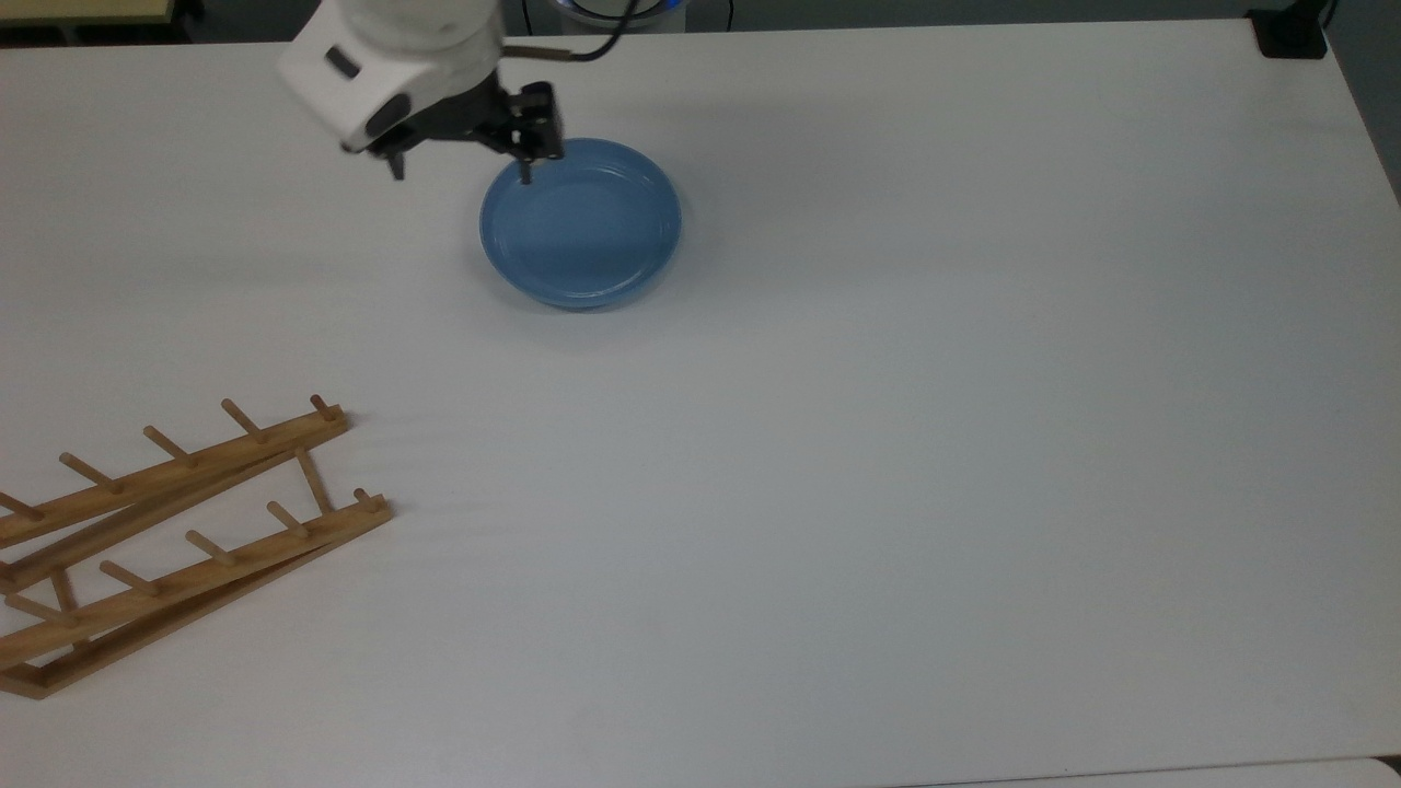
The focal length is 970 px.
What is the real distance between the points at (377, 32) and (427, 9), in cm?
3.6
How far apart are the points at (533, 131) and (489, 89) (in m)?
0.098
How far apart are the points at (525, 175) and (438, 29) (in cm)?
22.1
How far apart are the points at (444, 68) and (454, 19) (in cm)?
3.6
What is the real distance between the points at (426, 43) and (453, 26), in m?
0.017
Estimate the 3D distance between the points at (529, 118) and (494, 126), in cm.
2.4
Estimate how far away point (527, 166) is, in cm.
72.1
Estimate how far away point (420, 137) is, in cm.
65.4
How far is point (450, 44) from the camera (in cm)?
52.5
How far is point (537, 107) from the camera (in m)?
0.649
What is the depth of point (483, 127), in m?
0.660
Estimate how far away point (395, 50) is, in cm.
52.4
